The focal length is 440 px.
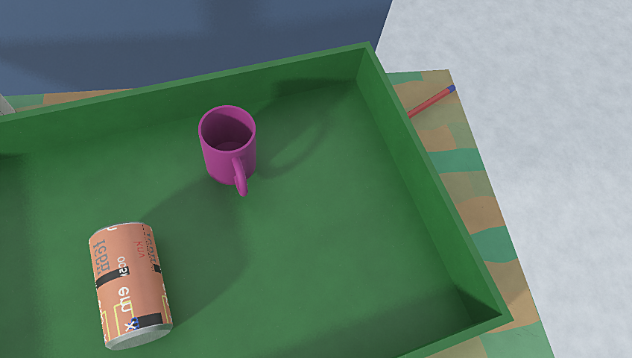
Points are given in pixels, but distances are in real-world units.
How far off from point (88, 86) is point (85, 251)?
646 mm

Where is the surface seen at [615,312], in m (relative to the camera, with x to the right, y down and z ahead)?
(0.996, 0.443, 1.460)

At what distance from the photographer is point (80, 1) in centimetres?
81.9

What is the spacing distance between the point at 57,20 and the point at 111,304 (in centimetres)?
66.5

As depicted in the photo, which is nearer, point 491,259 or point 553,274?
point 491,259

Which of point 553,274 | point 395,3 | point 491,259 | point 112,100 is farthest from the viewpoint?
point 395,3

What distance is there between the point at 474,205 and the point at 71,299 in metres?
0.52

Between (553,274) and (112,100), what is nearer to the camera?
(112,100)

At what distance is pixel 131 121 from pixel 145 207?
11.8 cm

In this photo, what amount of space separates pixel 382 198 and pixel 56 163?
42.5cm

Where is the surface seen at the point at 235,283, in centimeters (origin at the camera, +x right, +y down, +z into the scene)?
(-9.6, 12.3, 52.1)

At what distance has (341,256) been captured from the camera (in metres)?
0.55

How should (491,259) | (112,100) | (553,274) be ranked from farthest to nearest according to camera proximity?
(553,274), (491,259), (112,100)

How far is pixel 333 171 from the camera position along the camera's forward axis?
0.60m

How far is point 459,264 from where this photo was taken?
0.53 m

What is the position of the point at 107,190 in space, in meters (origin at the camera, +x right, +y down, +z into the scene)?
(-0.262, 0.015, 0.553)

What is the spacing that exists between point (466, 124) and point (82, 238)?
54.8 centimetres

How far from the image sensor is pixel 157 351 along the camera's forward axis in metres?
0.48

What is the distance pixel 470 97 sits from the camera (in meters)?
1.79

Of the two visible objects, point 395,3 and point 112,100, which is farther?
point 395,3

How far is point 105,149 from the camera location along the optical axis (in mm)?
577

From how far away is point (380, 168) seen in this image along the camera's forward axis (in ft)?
2.01

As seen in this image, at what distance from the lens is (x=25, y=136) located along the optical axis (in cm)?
53.3
